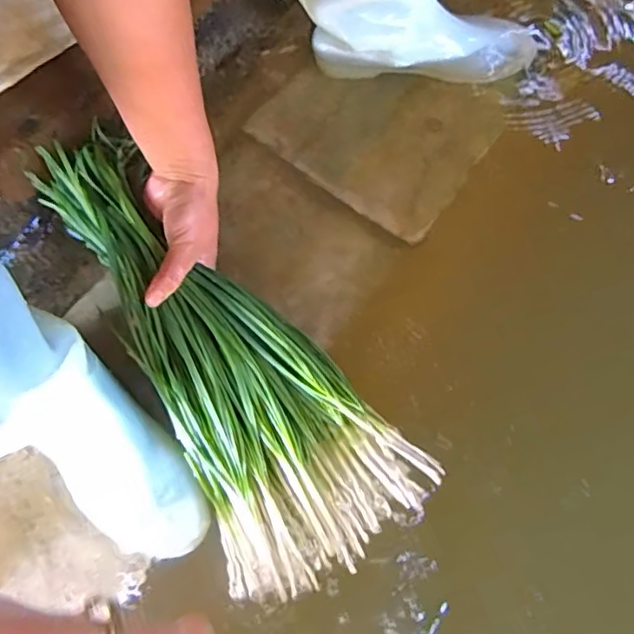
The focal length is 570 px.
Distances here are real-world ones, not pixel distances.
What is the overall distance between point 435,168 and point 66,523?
502 mm

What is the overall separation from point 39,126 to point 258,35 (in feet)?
0.829

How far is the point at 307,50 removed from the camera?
64.4 cm

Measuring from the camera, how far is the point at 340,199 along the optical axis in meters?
0.609

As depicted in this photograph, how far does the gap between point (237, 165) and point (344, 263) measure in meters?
0.162

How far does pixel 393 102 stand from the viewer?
2.100ft

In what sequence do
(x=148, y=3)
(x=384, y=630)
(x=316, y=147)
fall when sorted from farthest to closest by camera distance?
(x=316, y=147), (x=384, y=630), (x=148, y=3)

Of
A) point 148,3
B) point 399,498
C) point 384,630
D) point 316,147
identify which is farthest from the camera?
point 316,147

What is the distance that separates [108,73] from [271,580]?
1.306 feet

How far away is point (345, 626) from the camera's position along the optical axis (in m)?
0.436

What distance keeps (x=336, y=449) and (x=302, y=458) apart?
3.1 centimetres

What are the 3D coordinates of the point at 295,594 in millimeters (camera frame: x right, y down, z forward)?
(-17, 219, 452)

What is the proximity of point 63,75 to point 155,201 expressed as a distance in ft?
0.520

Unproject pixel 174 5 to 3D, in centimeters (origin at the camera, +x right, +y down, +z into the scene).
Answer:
(-9.4, -20.5, 37.8)

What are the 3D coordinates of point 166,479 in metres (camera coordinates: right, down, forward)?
(-0.129, 0.139, 0.490)

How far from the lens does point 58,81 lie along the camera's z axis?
53.5 centimetres

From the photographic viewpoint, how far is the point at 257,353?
0.488 m

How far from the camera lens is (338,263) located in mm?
592

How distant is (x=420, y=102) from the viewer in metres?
0.636

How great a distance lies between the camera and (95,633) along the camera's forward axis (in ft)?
1.082

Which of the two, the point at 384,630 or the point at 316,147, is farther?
the point at 316,147

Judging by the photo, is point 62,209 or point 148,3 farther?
point 62,209
